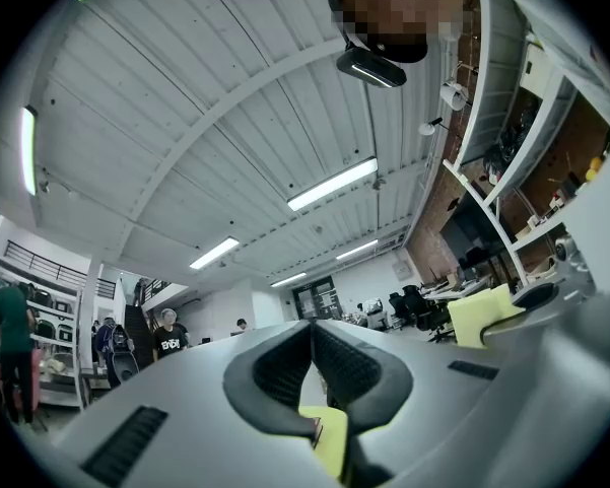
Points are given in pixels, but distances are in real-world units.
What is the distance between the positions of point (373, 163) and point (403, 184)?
1.55 m

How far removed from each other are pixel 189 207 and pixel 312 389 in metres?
3.60

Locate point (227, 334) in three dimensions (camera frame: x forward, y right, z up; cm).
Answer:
(381.5, -226.2, -262.3)

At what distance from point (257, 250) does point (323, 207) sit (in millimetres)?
1532

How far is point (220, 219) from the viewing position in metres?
2.26

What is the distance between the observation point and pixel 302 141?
156.9 centimetres

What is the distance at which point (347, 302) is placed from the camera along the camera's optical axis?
4.90 m

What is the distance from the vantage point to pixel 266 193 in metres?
2.10

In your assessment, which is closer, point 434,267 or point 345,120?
point 345,120

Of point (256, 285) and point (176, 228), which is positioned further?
point (256, 285)

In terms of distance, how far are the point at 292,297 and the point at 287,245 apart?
109.42 inches

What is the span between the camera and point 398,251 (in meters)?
4.95

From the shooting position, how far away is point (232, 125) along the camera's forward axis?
47.48 inches

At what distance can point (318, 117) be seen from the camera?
1.34 metres

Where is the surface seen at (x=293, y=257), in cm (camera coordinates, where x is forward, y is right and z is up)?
(420.5, -31.0, -36.5)

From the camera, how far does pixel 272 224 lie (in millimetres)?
2738

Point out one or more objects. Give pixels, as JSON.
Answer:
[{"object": "cloth", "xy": [481, 316]}]

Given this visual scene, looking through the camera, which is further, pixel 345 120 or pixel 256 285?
pixel 256 285
